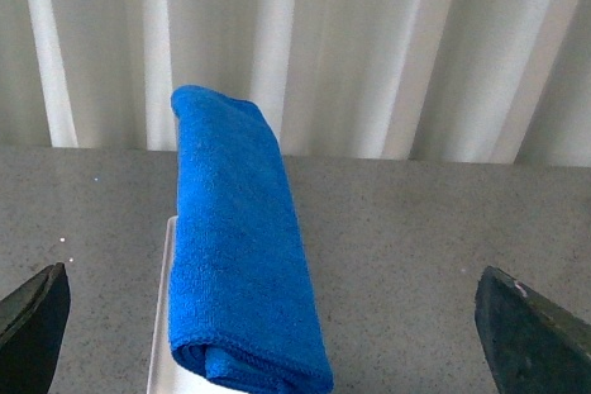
From the lens, the blue towel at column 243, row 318 is about three hundred four millimetres away.
Viewed through the wrist-mounted camera, the blue towel is displaced vertically from the gripper's boresight by one hundred fifty-five millimetres down.
